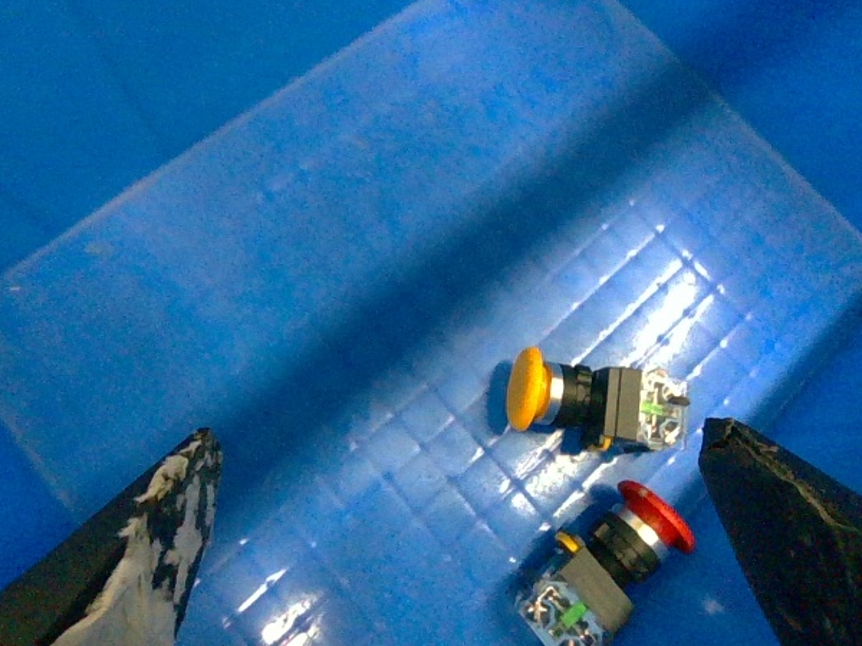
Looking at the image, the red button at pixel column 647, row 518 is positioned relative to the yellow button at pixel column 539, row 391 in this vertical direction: down.
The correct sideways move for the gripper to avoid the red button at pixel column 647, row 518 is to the left.
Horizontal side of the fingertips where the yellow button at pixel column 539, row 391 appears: right
